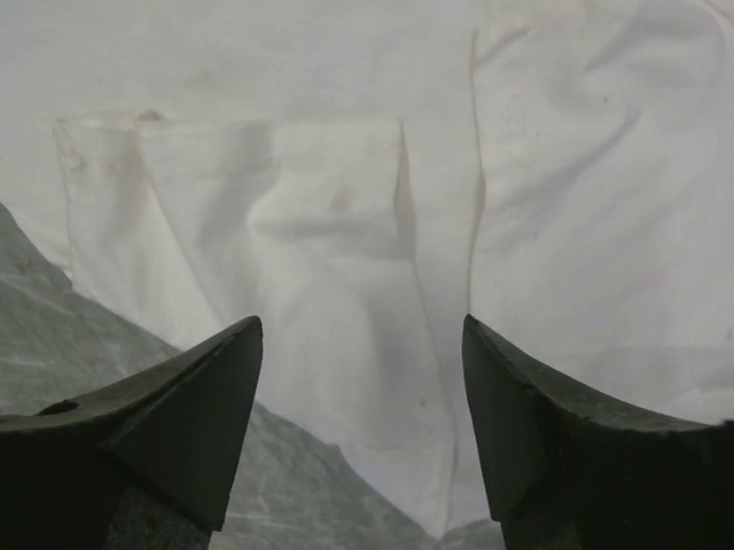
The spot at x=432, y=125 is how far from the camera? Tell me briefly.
0.211 m or so.

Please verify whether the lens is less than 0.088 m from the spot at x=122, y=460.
Yes.

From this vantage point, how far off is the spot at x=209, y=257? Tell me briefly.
Close to 0.236 m.

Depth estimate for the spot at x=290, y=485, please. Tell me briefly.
0.289 m or so.

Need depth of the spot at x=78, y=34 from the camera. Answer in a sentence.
I'd say 0.199 m.

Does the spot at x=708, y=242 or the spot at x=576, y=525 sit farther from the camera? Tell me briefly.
Farther: the spot at x=708, y=242

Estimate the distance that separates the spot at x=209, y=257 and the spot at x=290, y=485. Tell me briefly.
0.158 m or so.

